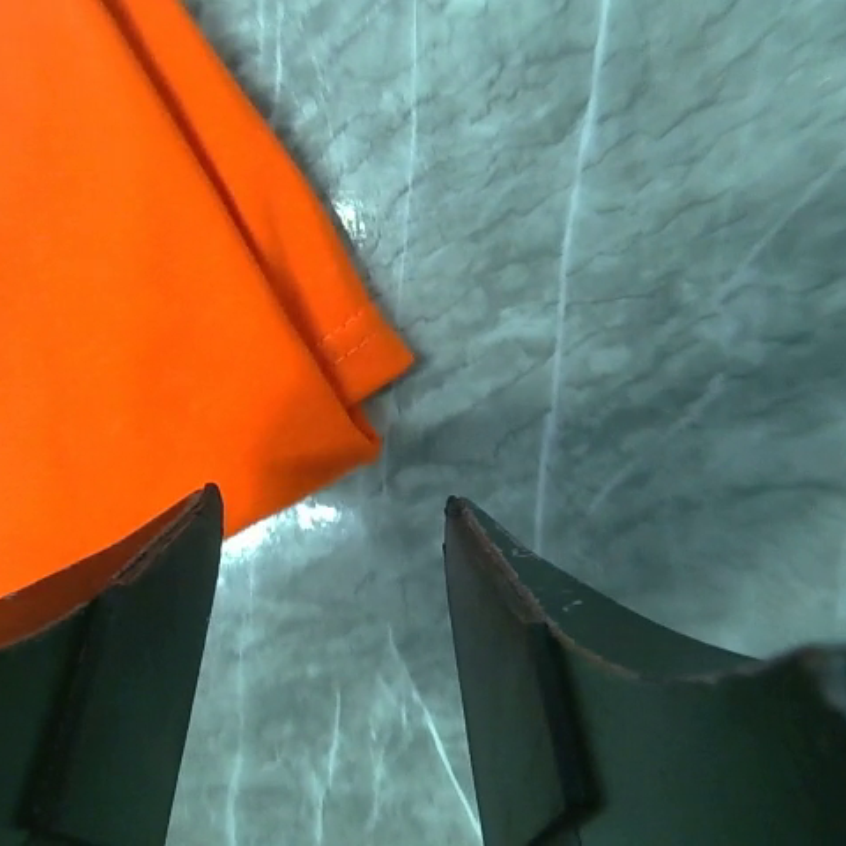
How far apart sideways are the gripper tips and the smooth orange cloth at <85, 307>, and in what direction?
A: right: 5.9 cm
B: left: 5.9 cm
B

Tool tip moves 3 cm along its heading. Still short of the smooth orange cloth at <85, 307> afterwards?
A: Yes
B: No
A

